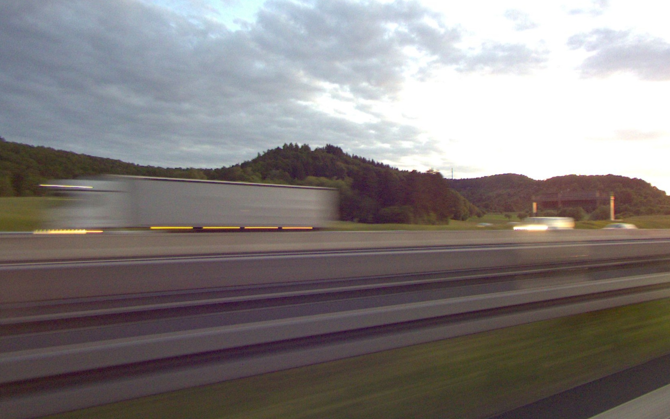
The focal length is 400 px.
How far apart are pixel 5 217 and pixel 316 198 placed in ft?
149

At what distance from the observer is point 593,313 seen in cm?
542

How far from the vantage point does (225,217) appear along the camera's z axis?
26275 millimetres

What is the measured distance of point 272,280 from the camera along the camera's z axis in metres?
2.86

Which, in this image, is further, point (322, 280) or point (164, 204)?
point (164, 204)

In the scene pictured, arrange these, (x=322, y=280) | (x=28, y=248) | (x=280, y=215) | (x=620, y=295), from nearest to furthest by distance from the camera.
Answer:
1. (x=322, y=280)
2. (x=620, y=295)
3. (x=28, y=248)
4. (x=280, y=215)

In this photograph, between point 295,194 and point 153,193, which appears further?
point 295,194

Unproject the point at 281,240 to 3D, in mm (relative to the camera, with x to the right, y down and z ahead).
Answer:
(-2557, 1437, 19194)

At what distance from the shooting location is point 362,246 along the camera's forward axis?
21.1m

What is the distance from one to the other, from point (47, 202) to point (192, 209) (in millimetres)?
65458

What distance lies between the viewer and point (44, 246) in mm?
14824

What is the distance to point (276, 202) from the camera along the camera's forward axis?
91.9ft

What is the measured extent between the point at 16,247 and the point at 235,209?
13047 millimetres

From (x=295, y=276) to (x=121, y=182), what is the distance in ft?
79.1

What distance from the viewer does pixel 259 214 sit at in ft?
89.9

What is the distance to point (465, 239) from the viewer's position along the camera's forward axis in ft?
82.0

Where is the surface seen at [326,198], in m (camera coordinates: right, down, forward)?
(-0.63, -0.75, 29.85)

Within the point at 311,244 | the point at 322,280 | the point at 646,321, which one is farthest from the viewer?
the point at 311,244

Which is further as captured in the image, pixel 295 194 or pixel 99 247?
pixel 295 194

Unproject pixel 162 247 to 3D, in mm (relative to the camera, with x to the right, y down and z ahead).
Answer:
(-7128, 1522, 16644)

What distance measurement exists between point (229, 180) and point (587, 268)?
22029 mm

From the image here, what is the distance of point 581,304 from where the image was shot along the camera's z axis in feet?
14.3

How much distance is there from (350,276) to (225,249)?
15.5 meters
